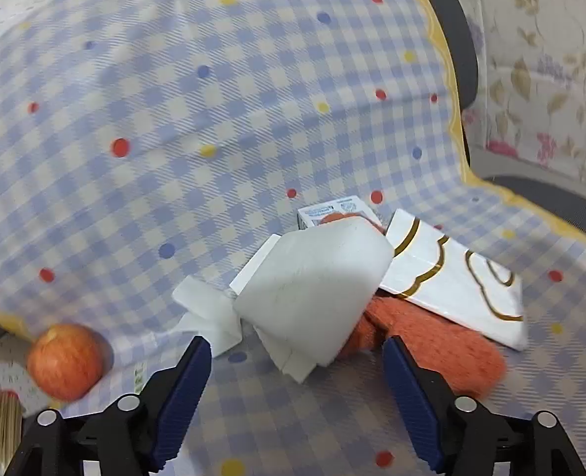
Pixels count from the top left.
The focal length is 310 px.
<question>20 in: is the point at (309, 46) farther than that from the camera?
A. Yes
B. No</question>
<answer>B. No</answer>
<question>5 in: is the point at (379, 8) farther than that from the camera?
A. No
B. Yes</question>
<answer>B. Yes</answer>
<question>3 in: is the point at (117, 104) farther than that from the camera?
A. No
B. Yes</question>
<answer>B. Yes</answer>
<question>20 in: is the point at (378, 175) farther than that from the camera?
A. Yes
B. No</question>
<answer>B. No</answer>
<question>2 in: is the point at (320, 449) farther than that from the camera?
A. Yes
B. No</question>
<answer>A. Yes</answer>
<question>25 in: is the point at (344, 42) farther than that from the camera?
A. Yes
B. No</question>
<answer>B. No</answer>
